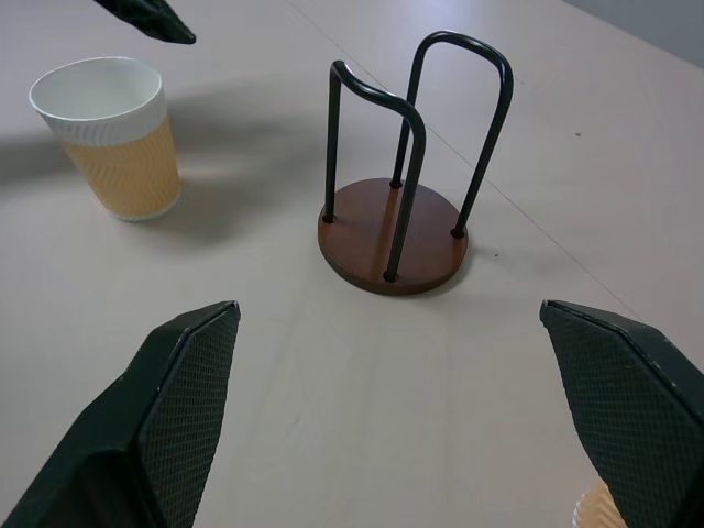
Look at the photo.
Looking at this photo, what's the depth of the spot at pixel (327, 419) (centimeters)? 21.9 cm
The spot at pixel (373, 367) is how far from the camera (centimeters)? 24.0 cm
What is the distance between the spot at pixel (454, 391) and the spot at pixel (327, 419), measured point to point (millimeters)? 71 mm
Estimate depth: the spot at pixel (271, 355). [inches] 9.4 in
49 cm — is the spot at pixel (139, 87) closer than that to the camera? yes
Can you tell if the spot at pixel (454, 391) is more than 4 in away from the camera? yes
